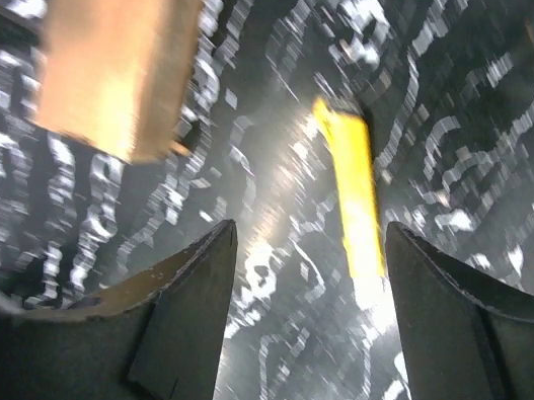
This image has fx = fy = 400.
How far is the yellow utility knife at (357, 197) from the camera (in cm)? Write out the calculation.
Actual size ≈ 14.3 cm
Opposite edges: (335, 99), (379, 296)
Size in pixels = √((379 − 335)² + (296 − 99)²) = 202 px
Depth = focal length × actual size ÷ size in pixels = 400 × 14.3 ÷ 202 = 28.3 cm
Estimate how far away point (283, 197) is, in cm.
29.6
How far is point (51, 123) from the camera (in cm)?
28.9
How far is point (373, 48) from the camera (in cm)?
26.4
